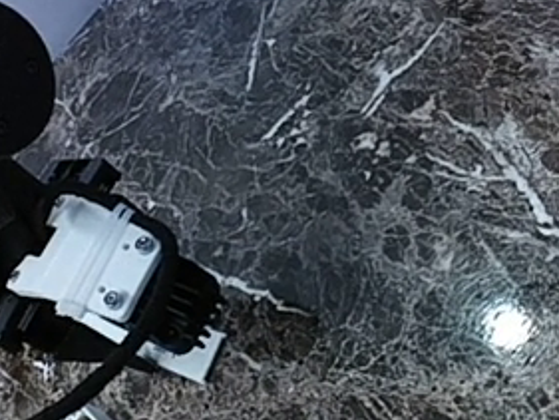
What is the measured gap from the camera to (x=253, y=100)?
1.459 feet

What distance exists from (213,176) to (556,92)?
0.218 meters

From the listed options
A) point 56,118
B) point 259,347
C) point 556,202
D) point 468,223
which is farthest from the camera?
point 56,118

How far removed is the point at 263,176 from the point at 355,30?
110 mm

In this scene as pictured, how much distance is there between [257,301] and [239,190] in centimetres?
8.1

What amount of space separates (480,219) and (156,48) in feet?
1.233

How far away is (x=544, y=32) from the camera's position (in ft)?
1.046

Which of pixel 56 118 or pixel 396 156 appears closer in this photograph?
pixel 396 156

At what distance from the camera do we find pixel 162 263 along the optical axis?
26.1cm

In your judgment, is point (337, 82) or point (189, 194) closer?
point (337, 82)

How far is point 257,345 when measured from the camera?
1.106ft

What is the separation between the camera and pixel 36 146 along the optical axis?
64.4 centimetres

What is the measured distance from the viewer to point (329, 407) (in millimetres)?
293

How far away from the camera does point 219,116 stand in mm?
461

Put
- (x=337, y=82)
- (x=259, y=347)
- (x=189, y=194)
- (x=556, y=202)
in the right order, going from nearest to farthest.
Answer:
(x=556, y=202) < (x=259, y=347) < (x=337, y=82) < (x=189, y=194)

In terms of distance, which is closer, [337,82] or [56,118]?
[337,82]

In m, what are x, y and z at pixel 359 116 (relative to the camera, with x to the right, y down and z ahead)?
(0.044, -0.052, 0.374)

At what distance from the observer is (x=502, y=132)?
30.7 centimetres

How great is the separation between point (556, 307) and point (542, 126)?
9.0cm

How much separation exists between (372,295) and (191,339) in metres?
0.090

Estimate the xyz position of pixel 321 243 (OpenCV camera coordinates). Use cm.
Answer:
(2.1, 1.7, 34.4)

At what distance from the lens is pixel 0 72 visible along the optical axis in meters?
0.216

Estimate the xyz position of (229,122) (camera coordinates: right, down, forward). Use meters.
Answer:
(-0.033, -0.058, 0.449)
